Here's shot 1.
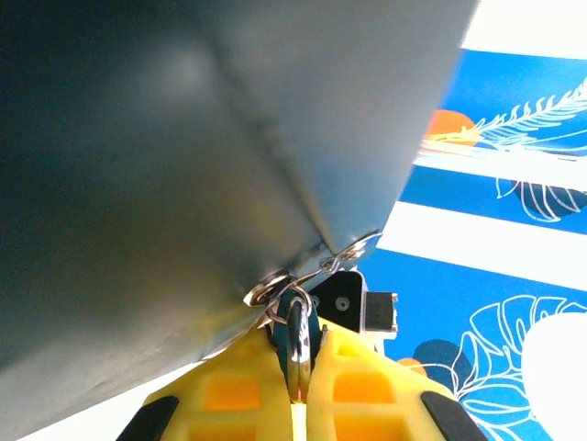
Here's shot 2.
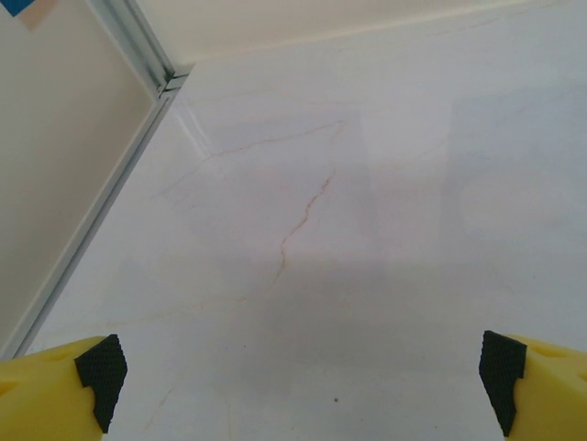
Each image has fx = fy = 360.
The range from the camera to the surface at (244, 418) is 19.4 centimeters.
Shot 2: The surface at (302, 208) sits 27.4 centimeters from the camera.
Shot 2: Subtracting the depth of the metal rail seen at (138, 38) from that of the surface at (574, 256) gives -26.6 centimeters.
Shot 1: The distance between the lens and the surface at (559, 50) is 51.2 centimeters.
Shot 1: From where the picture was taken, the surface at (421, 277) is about 71.4 centimeters away.
